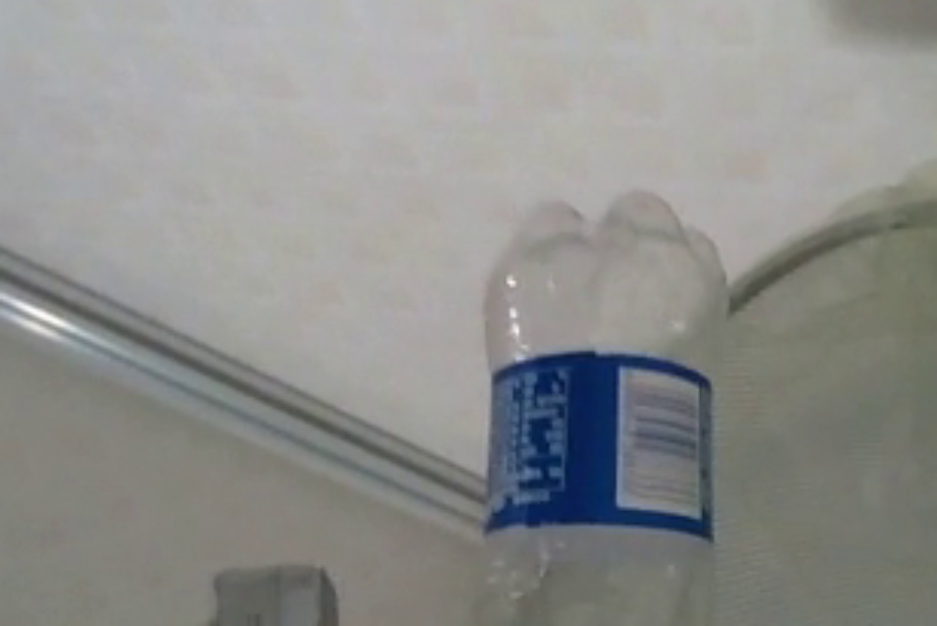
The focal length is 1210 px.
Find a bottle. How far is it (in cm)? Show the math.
Pixel: (608, 309)
Edge pixels: (489, 463), (709, 467)
Apparent size = sqrt((709 - 489)**2 + (467 - 463)**2) = 220 px
Actual size ~ 5.2 cm
Distance from the camera = focal length * actual size / apparent size = 1210 * 5.2 / 220 = 28.6 cm
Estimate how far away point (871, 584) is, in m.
0.483
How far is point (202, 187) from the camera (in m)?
0.709
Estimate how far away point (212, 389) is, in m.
0.876
